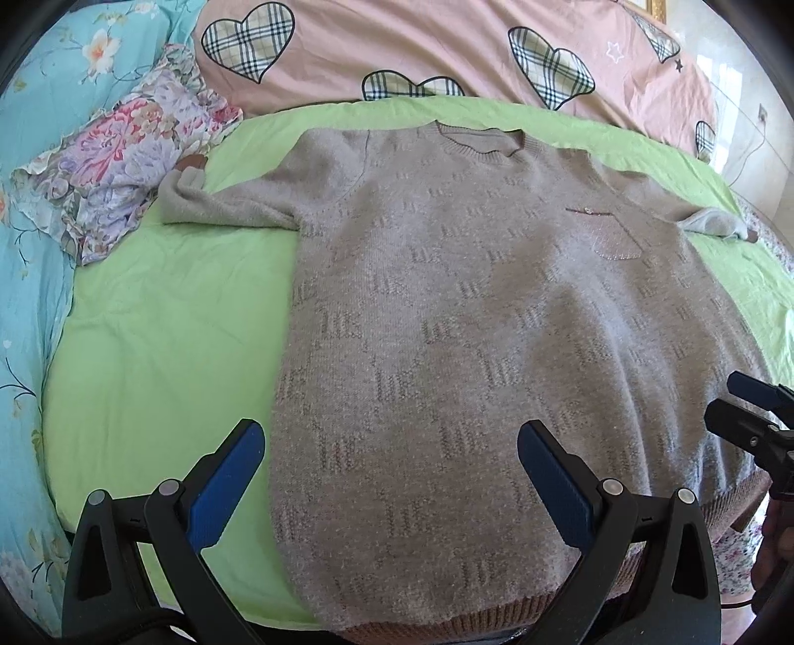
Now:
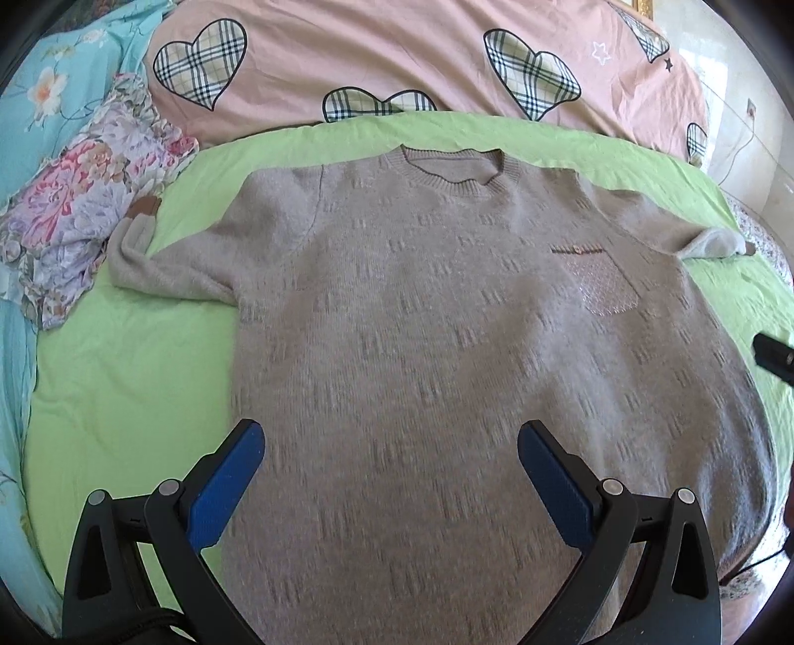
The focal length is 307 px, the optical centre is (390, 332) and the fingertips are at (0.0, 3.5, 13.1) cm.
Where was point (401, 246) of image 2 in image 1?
[439, 193]
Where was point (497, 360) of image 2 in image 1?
[524, 271]
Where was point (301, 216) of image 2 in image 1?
[353, 166]
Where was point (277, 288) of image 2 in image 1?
[334, 216]
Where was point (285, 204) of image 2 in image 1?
[338, 155]
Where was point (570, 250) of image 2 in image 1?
[581, 211]
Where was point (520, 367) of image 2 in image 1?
[543, 275]
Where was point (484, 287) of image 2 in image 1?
[509, 226]
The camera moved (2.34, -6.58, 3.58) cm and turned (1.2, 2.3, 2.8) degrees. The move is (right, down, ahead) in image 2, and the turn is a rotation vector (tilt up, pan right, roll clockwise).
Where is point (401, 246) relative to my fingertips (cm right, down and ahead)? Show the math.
Same point in image 1: (439, 193)
Lens distortion: too large to triangulate
Estimated depth ≈ 26.5 cm
Right of the camera ≈ 0.9 cm
Down from the camera ≈ -7.7 cm
From the fingertips = (right, down, depth) − fingertips = (0.9, -7.7, 26.5) − (0.0, 3.5, 13.1) = (0.9, -11.2, 13.4) cm
Between the fingers? no
